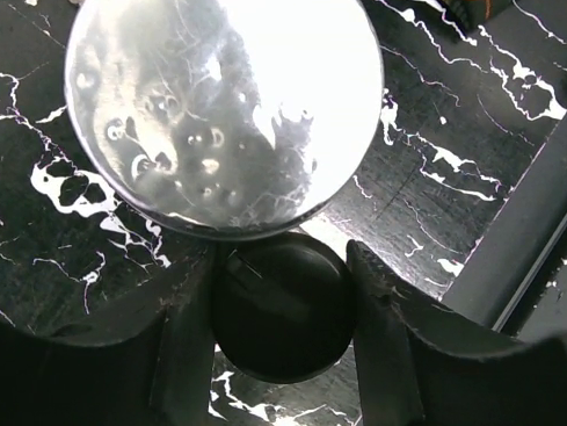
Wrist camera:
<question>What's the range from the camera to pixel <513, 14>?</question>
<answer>about 9.5 in</answer>
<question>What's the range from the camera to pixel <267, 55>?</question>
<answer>about 3.1 in</answer>
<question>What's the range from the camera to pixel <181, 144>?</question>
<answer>about 3.1 in</answer>
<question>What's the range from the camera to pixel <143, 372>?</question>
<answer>about 2.6 in</answer>
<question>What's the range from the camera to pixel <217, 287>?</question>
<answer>about 4.9 in</answer>
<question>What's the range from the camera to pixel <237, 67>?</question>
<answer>about 3.1 in</answer>
